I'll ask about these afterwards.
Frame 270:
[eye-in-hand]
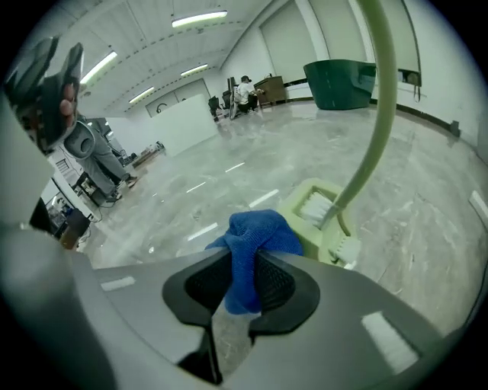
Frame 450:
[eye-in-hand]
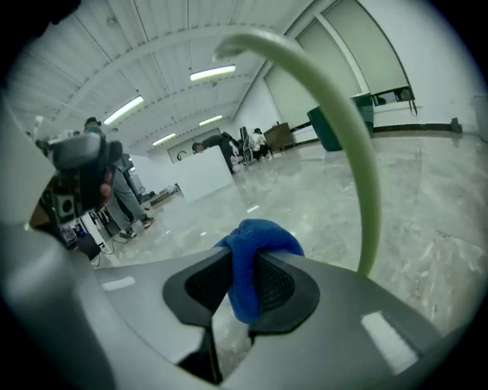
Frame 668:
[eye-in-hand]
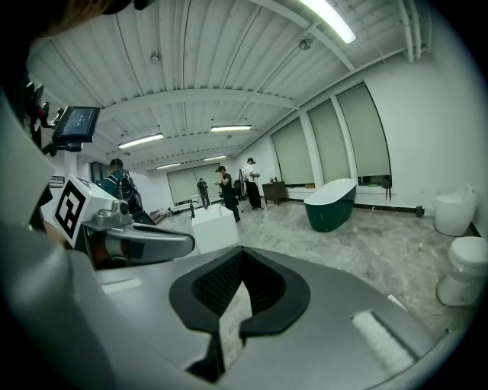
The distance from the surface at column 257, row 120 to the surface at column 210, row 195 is 3.83 metres.
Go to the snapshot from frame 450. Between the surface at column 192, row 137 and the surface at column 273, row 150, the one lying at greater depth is the surface at column 192, row 137.
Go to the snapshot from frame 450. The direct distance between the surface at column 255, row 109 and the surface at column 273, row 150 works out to 2.05 metres.
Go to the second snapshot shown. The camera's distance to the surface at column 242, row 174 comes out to 2.04 metres.
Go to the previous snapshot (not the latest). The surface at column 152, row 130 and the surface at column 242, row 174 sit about 4.65 metres from each other.
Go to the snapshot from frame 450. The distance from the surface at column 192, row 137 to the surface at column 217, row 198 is 5.89 metres.
